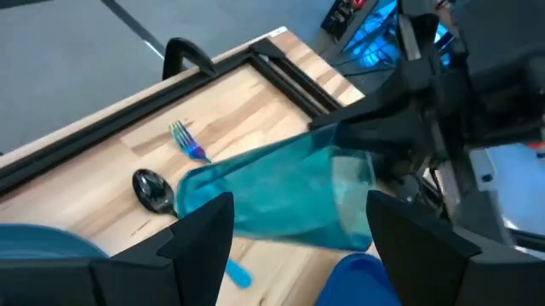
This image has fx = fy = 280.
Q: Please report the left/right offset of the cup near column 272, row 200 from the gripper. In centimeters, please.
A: left by 1.2
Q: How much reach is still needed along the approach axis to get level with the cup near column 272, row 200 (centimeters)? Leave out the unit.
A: 5.4
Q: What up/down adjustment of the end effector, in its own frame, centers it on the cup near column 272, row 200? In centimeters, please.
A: down by 2.8
